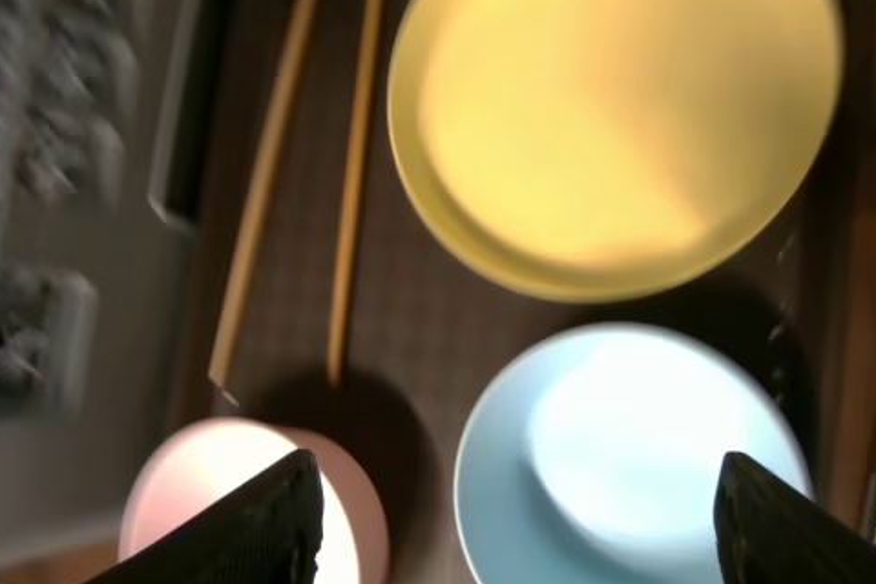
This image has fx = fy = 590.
The plain white bowl at x=221, y=449 within 50cm of the fingers' ends? True or false? True
Need the left-right offset of the round glossy yellow plate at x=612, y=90 wrt the fingertips. About 4.3cm to the right.
Would the gripper have to move left or right to meet the light blue bowl at x=542, y=572? Right, that's it.
In the wrist cam view, is the light blue bowl at x=542, y=572 up or down from where the gripper points, and by how much? Approximately 12.6cm down.
